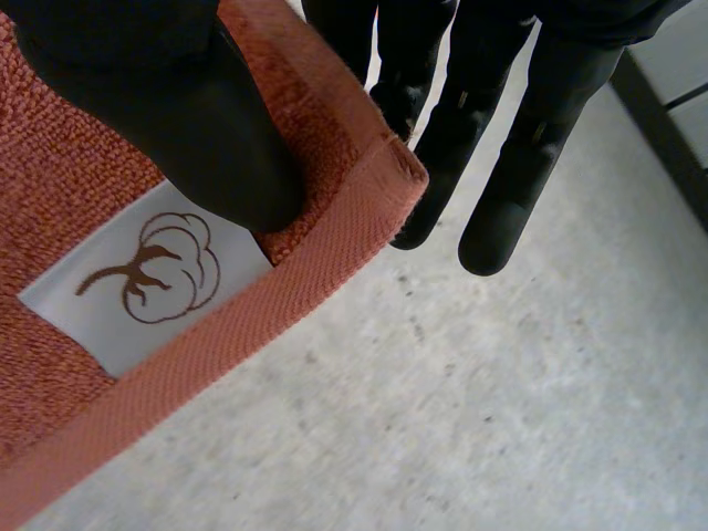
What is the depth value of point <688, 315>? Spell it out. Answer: one hundred two centimetres
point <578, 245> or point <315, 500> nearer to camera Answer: point <315, 500>
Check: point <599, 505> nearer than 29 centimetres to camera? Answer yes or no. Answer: no
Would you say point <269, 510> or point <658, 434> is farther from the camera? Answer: point <658, 434>
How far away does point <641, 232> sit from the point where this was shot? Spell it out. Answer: one hundred one centimetres
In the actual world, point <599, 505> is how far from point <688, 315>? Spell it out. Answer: fifty-six centimetres
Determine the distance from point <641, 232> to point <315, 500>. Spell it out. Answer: ninety-five centimetres
